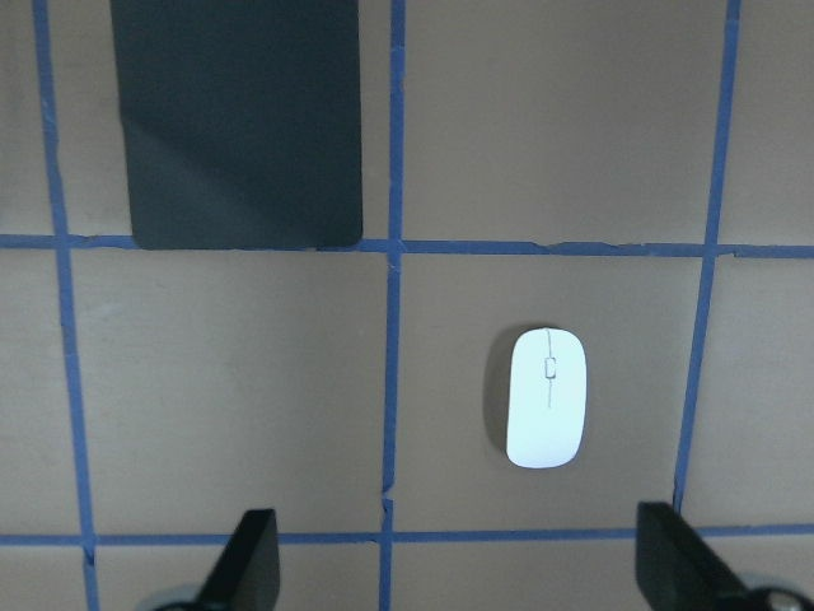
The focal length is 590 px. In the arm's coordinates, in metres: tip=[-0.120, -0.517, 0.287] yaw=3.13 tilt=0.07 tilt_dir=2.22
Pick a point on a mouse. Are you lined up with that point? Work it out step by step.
Mouse: at (550, 369)
Where the gripper would land: (410, 325)
Error right in the image ≈ 0.103 m
Error up in the image ≈ -0.032 m
Image right, in the arm's axes = (cos(yaw), sin(yaw)) = (cos(3.13), sin(3.13)) = (-1.000, 0.012)
Image up, in the arm's axes = (-sin(yaw), cos(yaw)) = (-0.012, -1.000)
Move = error right · image right + error up · image up = 0.103 · (-1.000, 0.012) + (-0.032) · (-0.012, -1.000) = (-0.103, 0.033) m
Target = tip + move = (-0.120, -0.517) + (-0.103, 0.033) = (-0.223, -0.484) m
Distance to move = √((-0.103)² + 0.033²) = 0.108 m
Lined up (within 0.02 m)? 0.108 ≥ 0.02, so no
